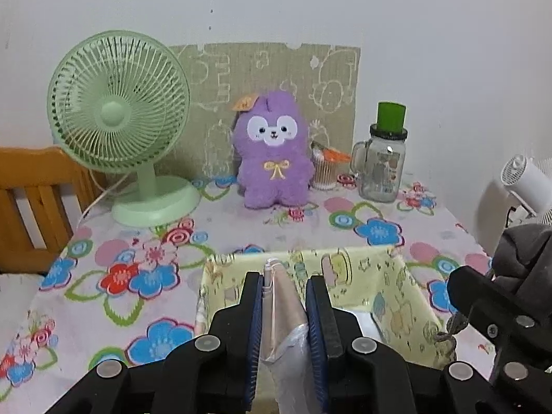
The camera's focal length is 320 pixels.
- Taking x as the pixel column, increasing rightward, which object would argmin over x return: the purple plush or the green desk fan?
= the green desk fan
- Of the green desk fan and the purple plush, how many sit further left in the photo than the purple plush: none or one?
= one
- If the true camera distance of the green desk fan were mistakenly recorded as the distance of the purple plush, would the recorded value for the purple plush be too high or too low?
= too low
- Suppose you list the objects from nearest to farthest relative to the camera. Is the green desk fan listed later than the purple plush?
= no
